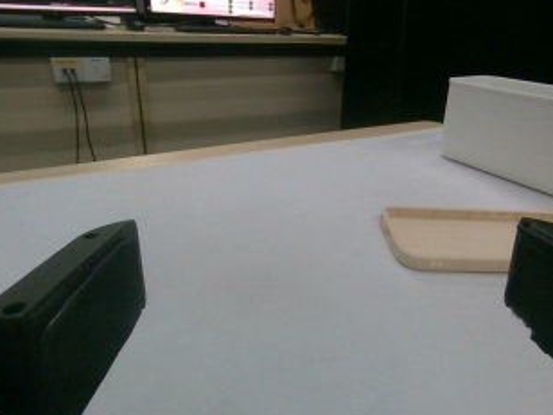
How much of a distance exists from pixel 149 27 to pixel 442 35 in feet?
3.491

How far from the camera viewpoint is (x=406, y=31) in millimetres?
1420

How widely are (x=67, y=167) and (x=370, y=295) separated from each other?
389 millimetres

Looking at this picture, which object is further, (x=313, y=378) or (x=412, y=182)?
(x=412, y=182)

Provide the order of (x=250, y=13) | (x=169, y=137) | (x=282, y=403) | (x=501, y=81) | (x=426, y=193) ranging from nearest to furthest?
(x=282, y=403)
(x=426, y=193)
(x=501, y=81)
(x=169, y=137)
(x=250, y=13)

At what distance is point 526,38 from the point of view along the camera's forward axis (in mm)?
1040

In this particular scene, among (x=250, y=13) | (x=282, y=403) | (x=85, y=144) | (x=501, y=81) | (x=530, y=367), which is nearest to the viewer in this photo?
(x=282, y=403)

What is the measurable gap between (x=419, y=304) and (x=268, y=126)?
1.601 meters

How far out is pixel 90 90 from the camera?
1.316m

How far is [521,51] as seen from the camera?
105.8cm

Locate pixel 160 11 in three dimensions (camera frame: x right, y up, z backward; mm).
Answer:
(-480, 813, -1630)

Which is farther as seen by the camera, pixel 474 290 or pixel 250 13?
pixel 250 13

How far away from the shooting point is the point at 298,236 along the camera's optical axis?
0.305 m

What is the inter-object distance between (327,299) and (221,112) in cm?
147.8

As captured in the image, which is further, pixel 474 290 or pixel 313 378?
pixel 474 290

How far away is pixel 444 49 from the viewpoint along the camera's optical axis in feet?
4.216

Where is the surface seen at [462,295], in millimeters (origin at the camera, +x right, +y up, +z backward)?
(119, -57, -246)

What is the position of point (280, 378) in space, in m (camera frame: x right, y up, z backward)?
(0.002, -0.082, -0.187)

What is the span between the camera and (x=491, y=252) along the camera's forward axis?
0.957 ft

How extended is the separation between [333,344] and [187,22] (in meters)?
1.769

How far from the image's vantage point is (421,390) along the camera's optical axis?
18.3cm

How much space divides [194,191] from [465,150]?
0.315 meters

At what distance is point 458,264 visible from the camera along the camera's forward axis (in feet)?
0.876
